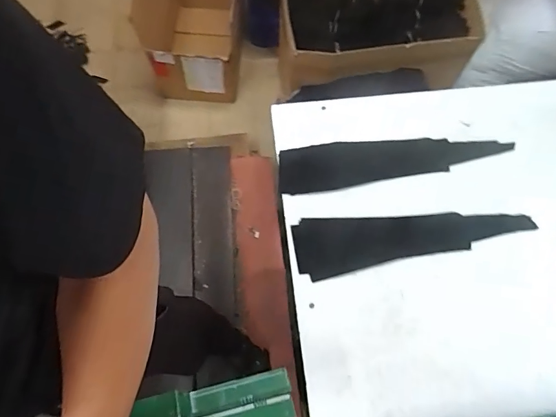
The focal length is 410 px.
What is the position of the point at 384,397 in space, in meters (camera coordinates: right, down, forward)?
(0.186, 0.330, 0.709)

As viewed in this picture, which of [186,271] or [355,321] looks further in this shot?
[186,271]

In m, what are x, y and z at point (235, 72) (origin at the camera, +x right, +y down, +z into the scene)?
(-0.201, -0.634, 1.893)

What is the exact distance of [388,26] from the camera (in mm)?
1372

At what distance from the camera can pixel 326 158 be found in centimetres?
85.5

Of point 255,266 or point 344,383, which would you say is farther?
point 255,266

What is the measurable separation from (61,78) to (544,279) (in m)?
0.860

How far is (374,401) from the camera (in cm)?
70.6

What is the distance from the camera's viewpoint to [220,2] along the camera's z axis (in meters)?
1.812

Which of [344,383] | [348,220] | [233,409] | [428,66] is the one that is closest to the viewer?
[233,409]

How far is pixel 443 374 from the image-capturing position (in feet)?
2.360

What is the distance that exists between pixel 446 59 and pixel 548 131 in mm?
527

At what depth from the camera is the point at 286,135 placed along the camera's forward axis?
86.8cm

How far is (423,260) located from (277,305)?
71.5 centimetres

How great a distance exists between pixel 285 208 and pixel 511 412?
1.764ft

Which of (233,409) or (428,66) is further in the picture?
(428,66)

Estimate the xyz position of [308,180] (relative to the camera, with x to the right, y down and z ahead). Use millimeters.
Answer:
(63, -57, 833)

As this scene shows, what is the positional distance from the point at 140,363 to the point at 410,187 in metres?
0.642

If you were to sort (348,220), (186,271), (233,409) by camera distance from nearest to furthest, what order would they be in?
(233,409)
(348,220)
(186,271)

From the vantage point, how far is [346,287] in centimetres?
76.4

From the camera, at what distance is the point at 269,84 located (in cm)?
175.0

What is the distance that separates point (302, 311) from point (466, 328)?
302 millimetres

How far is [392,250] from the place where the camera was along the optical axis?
0.790 metres
